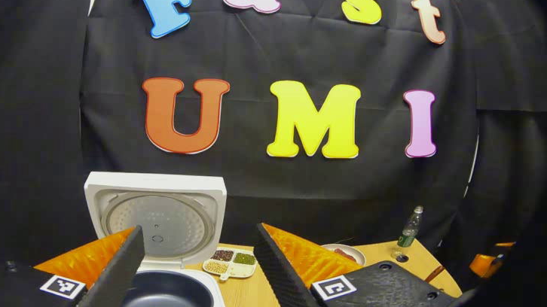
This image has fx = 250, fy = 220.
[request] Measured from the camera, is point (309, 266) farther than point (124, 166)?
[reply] no
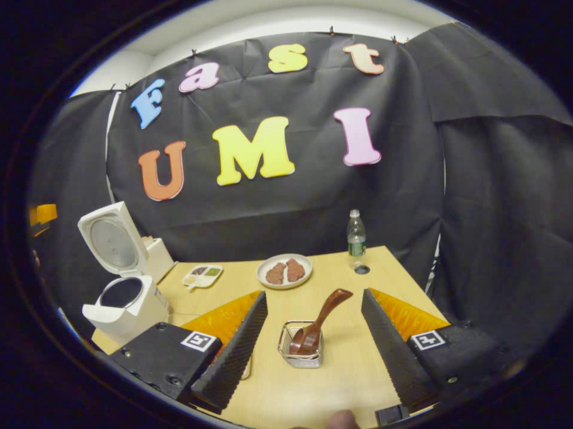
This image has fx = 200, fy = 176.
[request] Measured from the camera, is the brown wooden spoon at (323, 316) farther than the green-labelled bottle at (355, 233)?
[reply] no
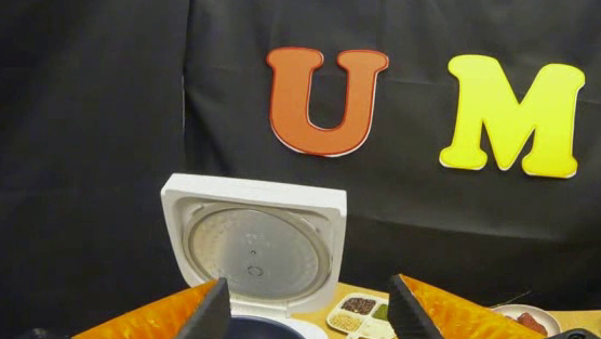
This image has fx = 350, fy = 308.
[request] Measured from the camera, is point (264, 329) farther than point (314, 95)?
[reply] no
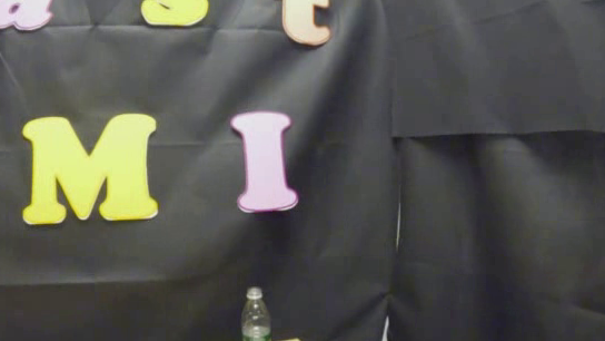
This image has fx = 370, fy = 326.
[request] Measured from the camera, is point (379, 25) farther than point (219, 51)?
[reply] yes
